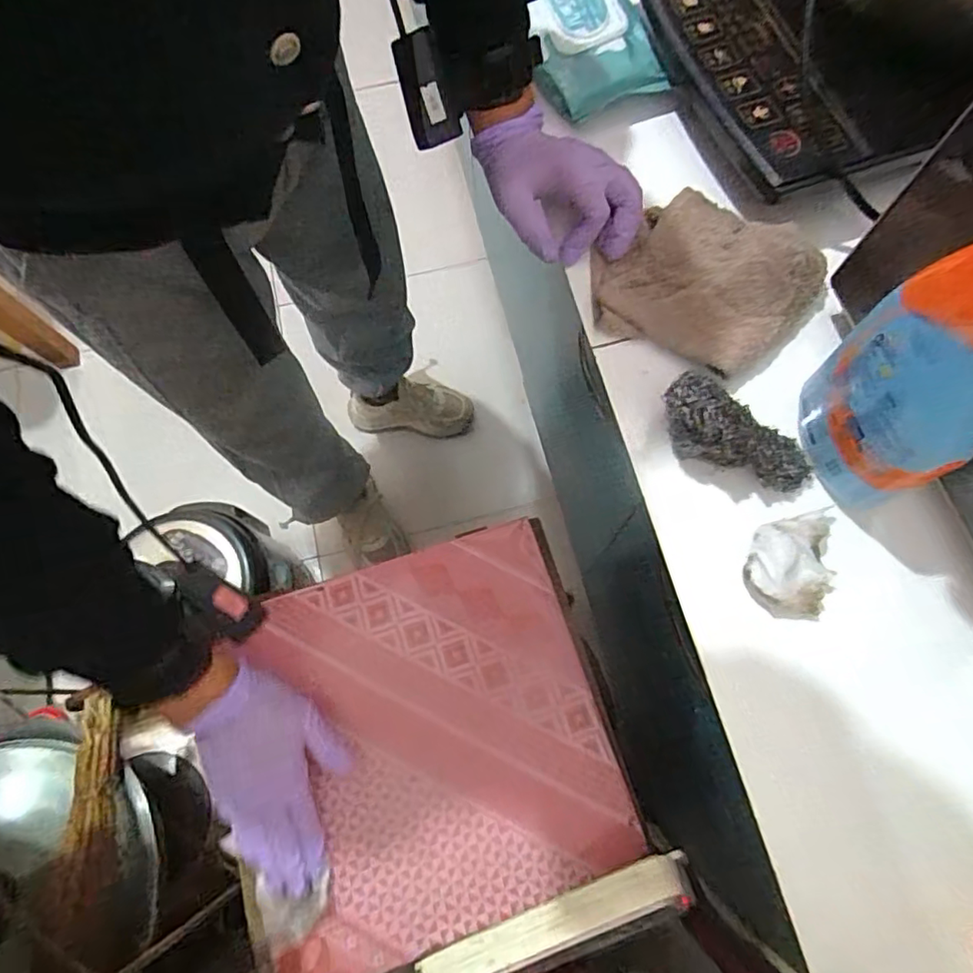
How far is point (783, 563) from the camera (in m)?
0.361
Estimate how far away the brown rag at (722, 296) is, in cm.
43.6
